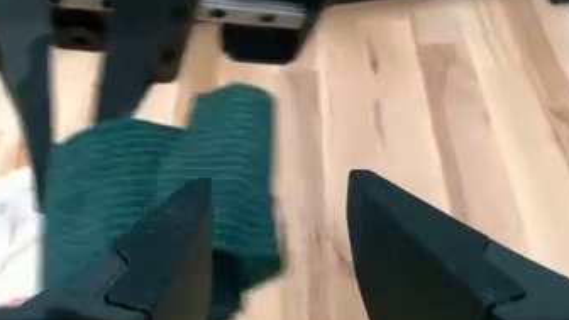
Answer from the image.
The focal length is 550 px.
Would you say point column 564, row 143 lies more than 90 cm from where the camera is? Yes or no?
=> no
Where along the depth axis is point column 475, row 9, counting from the camera? Use centimeters.
=> about 52.5 cm
Which is further into the scene, point column 456, row 242 or point column 261, row 222?
=> point column 261, row 222
What distance separates point column 515, row 19 from point column 564, row 143? Use centimeters.
=> about 14.1 cm
In terms of depth, which comes first from the camera: point column 515, row 19 or point column 143, row 173?
=> point column 143, row 173
How far is point column 456, row 242 to point column 385, row 148? Use centimeters.
=> about 37.3 cm
does point column 385, row 148 sit further than 110 cm away from the lens
Yes or no?
=> no
In three-dimensional space, how far apart are point column 261, row 222 and point column 143, row 173? Use centimeters.
=> about 3.3 cm
